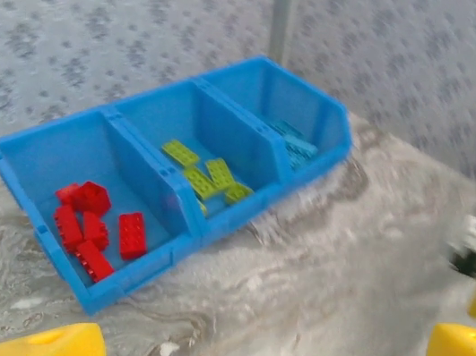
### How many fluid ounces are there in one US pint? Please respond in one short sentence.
One US pint contains 16 US fluid ounces.

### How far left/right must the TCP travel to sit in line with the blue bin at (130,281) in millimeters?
left: 151

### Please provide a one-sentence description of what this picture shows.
A blue, three-compartment container holding red, yellow-green and light-blue toy bricks stands on a marble-patterned surface, with patterned walls behind it and yellow gripper tips at the bottom edge of the view.

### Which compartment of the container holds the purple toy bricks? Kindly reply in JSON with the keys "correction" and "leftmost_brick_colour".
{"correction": "No purple toy bricks are visible in the container; the bricks in the leftmost compartment are red.", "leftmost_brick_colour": "red"}

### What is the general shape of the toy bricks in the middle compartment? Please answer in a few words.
Rectangular, with round studs.

